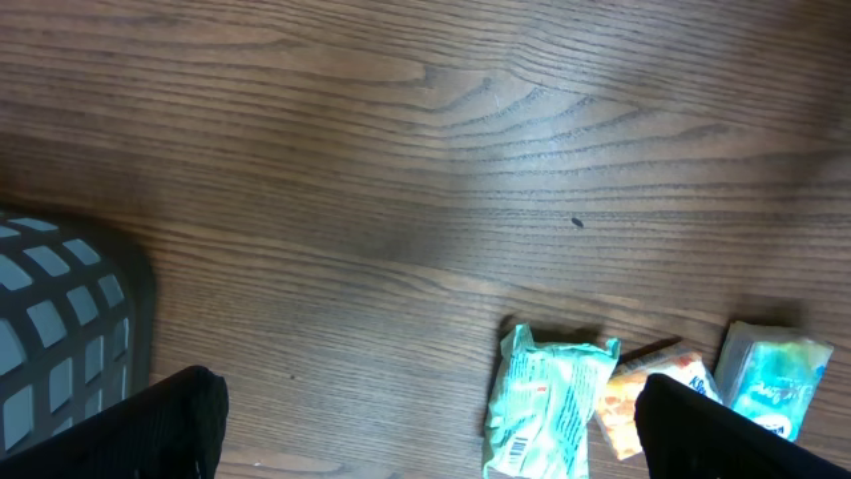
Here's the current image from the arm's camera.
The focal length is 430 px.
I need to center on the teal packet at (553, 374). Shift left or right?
For the teal packet at (553, 374), it's right.
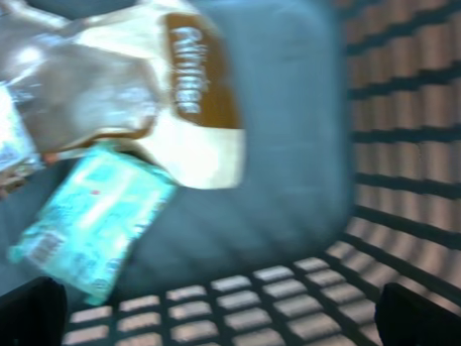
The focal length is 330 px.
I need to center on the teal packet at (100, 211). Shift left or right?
For the teal packet at (100, 211), it's left.
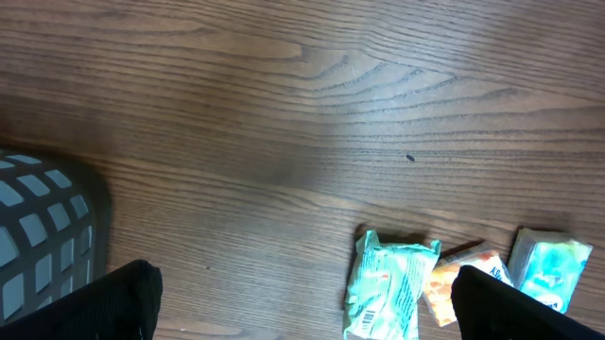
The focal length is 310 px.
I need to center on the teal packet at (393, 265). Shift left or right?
For the teal packet at (393, 265), it's right.
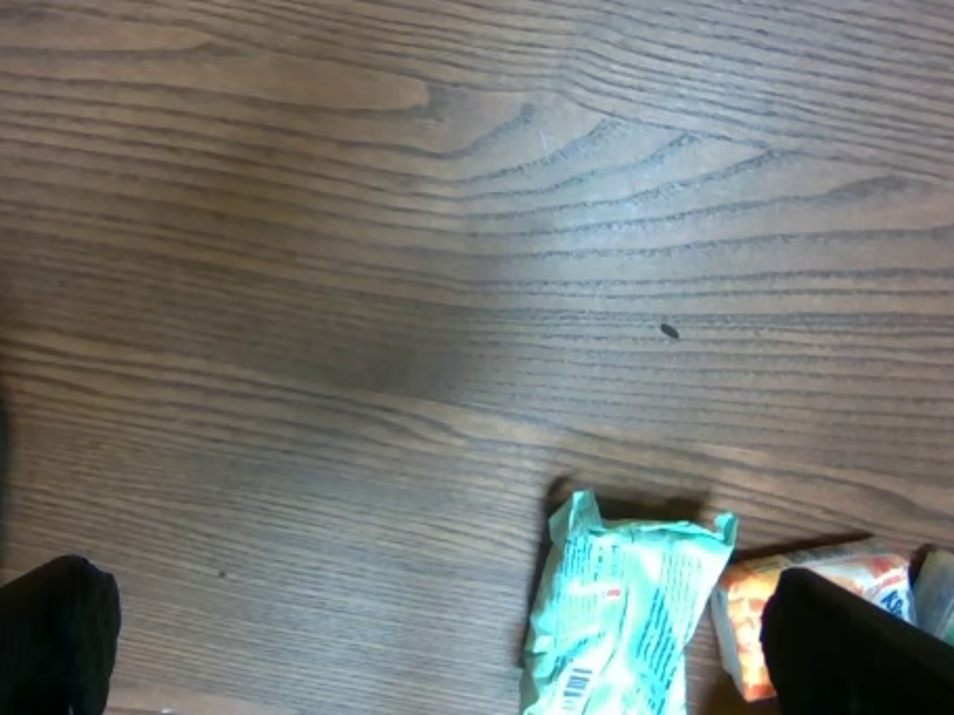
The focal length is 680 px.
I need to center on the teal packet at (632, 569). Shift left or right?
For the teal packet at (632, 569), it's right.
